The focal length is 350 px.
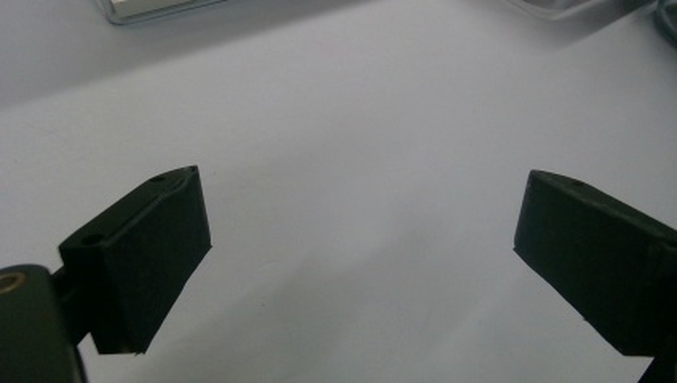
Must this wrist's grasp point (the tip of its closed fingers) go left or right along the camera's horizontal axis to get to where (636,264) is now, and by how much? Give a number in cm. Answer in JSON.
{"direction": "right", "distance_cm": 4.7}

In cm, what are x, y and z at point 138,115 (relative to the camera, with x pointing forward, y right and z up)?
(17.6, -10.3, 3.9)

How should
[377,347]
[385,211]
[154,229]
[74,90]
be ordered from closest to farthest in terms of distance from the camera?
[154,229] → [377,347] → [385,211] → [74,90]

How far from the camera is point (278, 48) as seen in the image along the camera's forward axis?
0.220 metres

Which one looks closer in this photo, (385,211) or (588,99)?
(385,211)

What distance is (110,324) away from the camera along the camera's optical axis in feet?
0.216

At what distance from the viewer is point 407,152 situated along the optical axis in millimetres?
182

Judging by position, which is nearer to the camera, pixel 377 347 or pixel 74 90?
pixel 377 347

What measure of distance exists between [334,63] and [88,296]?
18.9cm

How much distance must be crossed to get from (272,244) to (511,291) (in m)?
0.102

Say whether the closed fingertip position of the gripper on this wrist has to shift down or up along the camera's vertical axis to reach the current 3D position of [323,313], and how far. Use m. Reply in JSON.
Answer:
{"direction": "down", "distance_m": 0.044}

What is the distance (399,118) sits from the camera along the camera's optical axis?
196mm

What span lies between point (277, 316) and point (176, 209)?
0.064m

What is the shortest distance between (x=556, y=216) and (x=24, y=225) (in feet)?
0.610

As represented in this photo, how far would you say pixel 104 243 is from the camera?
0.061 m

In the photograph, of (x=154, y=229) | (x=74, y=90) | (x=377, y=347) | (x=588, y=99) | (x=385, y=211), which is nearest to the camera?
(x=154, y=229)

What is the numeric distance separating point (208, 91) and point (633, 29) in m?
0.339

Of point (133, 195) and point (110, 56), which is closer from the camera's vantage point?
point (133, 195)

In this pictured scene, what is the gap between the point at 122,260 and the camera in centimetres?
6.5

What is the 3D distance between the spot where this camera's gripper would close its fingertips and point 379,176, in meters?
0.061

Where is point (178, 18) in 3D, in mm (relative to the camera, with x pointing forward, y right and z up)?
(226, -106, 114)

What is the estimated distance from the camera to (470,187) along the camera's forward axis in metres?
0.173

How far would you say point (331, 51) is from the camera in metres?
0.224

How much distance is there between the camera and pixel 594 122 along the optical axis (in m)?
0.213

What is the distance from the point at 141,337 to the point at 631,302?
9.8cm

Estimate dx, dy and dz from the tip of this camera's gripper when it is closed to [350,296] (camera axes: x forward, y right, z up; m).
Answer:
(0.024, -0.005, -0.039)

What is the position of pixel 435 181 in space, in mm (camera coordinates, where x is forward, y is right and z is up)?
(173, 48, 5)
